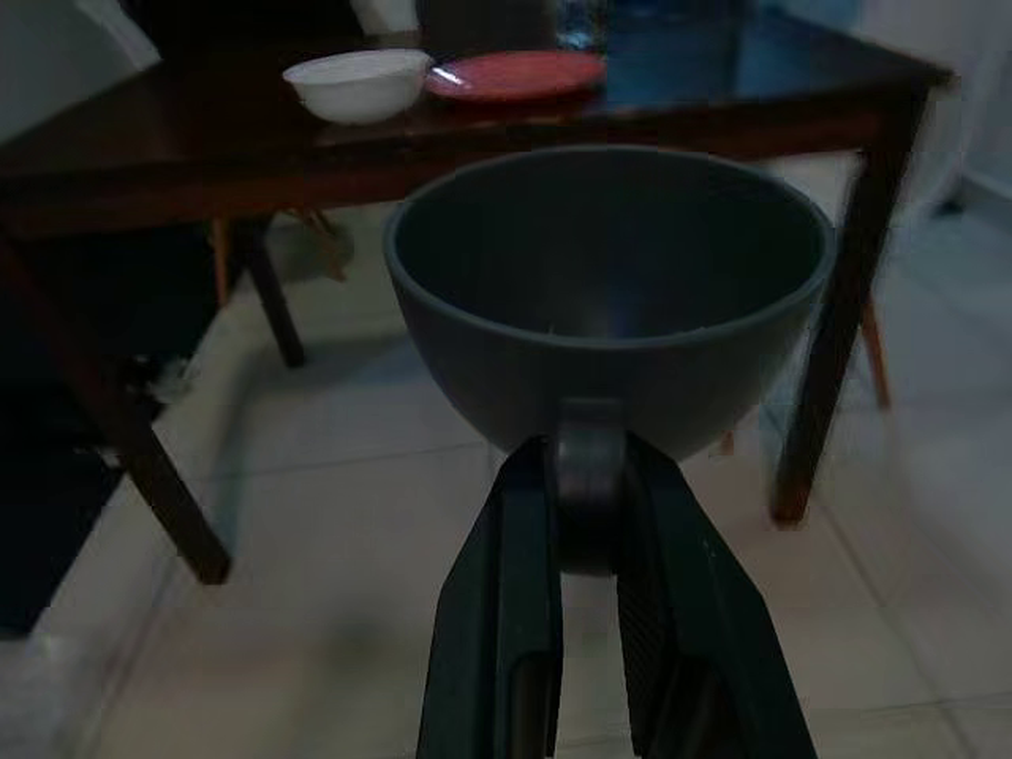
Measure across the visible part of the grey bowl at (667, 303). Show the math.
Real size ≈ 7.4 cm
Endpoints: (395, 293), (815, 309)
Apparent size = sqrt((815 - 395)^2 + (309 - 293)^2) = 420 px
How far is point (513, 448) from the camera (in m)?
0.122
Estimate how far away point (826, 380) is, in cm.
83.4
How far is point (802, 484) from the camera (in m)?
0.946
